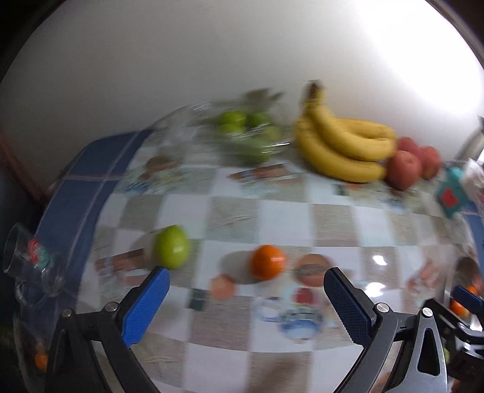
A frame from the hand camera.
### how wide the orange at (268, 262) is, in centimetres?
Roughly 3.4cm

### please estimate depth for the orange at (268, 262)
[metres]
Roughly 0.171m

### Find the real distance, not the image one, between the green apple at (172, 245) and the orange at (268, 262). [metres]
Roughly 0.098m

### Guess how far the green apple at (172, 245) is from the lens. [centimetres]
Roughly 17.9cm

